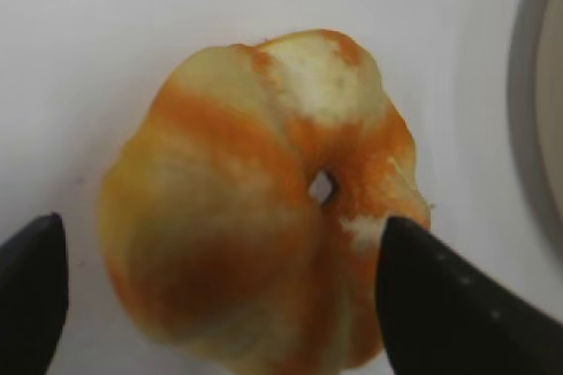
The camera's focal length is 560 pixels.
* **planar fingertip move to the beige plate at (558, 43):** right 0.100 m, up 0.032 m
* **axial distance tip to the beige plate:** 0.064 m
